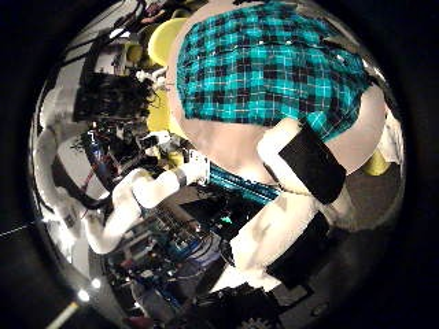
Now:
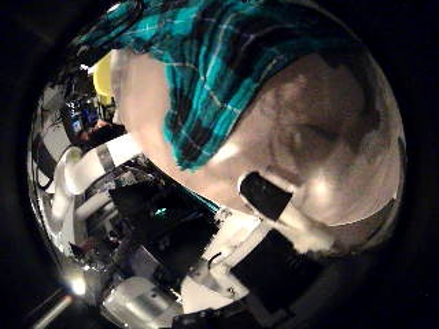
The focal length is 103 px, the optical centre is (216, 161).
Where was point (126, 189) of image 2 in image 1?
[193, 204]
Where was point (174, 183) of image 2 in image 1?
[237, 193]
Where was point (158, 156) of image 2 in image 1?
[246, 169]
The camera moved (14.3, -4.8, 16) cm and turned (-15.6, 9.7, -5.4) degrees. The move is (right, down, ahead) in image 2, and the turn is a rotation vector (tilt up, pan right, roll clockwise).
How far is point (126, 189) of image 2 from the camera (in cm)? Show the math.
Match in image 1: (193, 204)
Lens distortion: too large to triangulate
Estimated depth ≈ 30.7 cm
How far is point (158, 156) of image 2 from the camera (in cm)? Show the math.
Match in image 1: (246, 169)
Lens distortion: too large to triangulate
Estimated depth ≈ 16.8 cm
